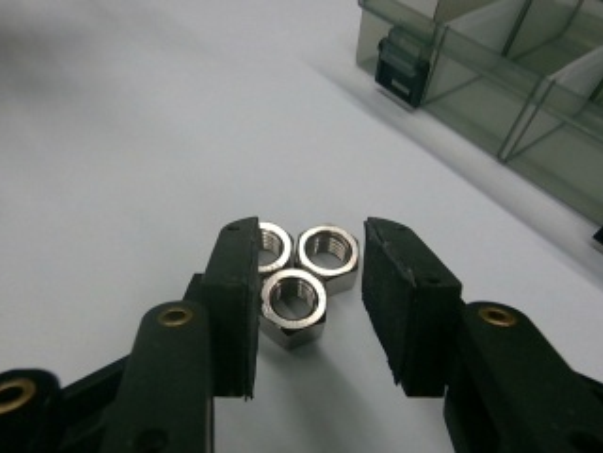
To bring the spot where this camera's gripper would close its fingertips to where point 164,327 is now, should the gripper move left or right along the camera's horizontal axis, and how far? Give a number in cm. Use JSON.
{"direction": "left", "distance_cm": 2.2}

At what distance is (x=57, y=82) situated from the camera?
207 mm

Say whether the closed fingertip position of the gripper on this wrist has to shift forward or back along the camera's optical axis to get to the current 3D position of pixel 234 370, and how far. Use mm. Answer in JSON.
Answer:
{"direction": "back", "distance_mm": 43}

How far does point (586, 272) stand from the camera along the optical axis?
0.493 ft

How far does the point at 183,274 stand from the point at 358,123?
0.110m

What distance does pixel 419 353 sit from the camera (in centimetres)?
7.2

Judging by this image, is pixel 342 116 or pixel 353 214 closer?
pixel 353 214

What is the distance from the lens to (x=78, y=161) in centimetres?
17.2

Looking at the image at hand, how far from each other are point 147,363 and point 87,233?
0.115 metres

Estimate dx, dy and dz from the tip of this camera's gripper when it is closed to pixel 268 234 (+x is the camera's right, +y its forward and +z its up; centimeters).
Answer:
(-1.3, 2.3, 0.4)

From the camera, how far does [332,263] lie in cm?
14.3

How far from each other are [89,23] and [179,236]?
0.598 feet

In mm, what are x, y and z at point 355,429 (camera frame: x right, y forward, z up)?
(15, 114, -56)

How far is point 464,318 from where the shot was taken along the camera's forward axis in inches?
2.62

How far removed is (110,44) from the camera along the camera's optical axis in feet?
0.761

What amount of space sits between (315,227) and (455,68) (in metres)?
0.100

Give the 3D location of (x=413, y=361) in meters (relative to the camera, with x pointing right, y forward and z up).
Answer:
(0.020, 0.073, -0.024)

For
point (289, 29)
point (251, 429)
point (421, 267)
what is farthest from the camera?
point (289, 29)

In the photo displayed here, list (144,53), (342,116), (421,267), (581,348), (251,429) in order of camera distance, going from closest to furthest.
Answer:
(421,267) < (251,429) < (581,348) < (342,116) < (144,53)

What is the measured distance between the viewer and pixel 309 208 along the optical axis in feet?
0.531

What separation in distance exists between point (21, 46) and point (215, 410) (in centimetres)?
23.8

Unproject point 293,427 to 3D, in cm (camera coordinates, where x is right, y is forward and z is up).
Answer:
(-0.2, 11.3, -5.6)

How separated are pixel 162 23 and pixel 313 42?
0.095 meters

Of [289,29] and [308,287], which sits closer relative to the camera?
[308,287]

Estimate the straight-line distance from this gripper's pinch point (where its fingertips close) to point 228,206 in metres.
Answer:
0.059

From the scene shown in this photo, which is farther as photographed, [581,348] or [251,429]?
[581,348]

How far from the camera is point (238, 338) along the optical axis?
6.8 cm
